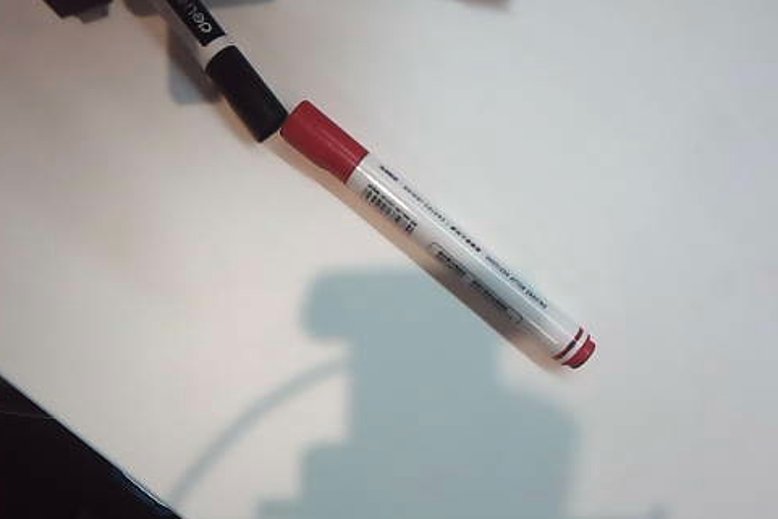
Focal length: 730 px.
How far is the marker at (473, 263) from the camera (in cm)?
27.1
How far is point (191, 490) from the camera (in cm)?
28.7
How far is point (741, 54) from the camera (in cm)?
29.0
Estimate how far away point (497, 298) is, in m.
0.277
